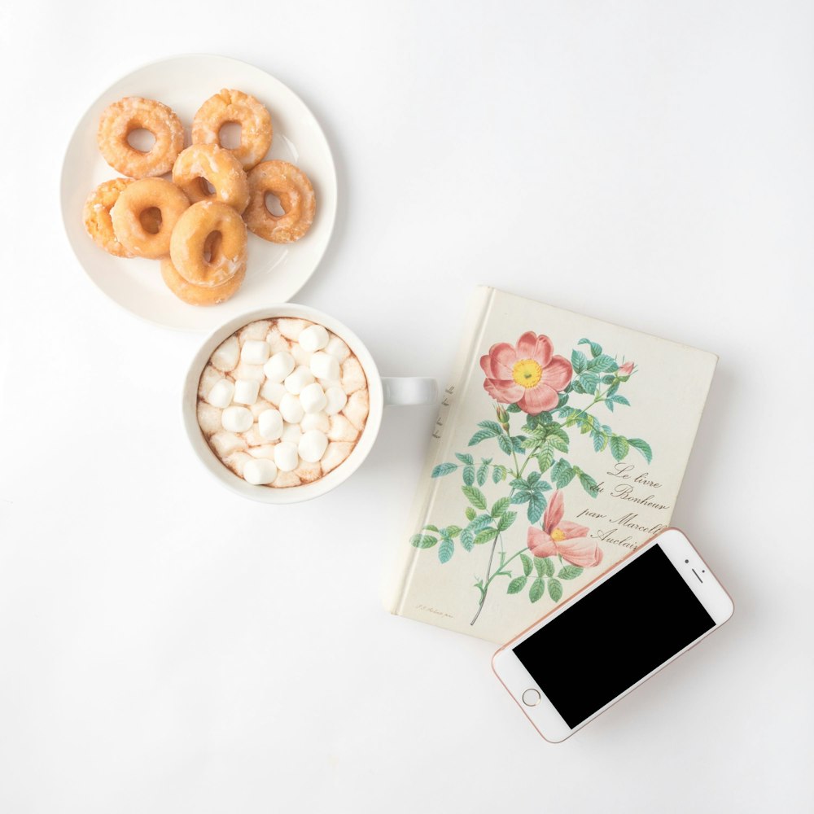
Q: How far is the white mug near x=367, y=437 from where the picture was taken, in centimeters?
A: It's 60.5 centimeters away.
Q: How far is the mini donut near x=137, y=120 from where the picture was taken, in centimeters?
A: It's 64.5 centimeters away.
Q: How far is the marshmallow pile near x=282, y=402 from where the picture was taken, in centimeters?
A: It's 61.3 centimeters away.
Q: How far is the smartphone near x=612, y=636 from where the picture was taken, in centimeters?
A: It's 67.8 centimeters away.
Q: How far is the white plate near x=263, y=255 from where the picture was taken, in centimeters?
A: It's 66.8 centimeters away.
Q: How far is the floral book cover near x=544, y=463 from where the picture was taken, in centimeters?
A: It's 68.1 centimeters away.
